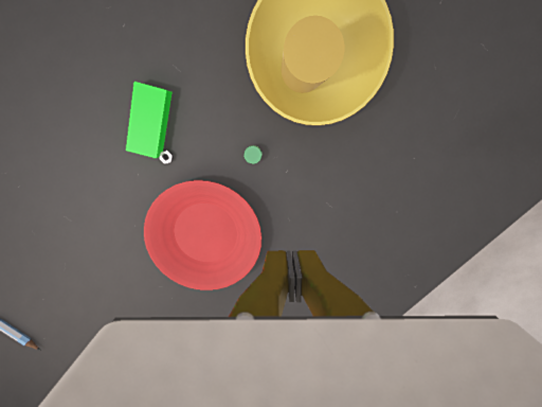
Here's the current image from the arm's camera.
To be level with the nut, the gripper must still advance 0.214 metres.
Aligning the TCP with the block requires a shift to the left.
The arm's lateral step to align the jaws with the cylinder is 0.022 metres right.
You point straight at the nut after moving 0.135 metres left and 0.021 metres up.
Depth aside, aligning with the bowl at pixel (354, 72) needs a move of 0.080 metres right and 0.114 metres up.
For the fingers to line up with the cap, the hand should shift 0.029 metres left.
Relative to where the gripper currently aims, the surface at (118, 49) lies 0.174 metres left and 0.139 metres up.
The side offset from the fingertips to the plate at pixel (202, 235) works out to 0.096 metres left.
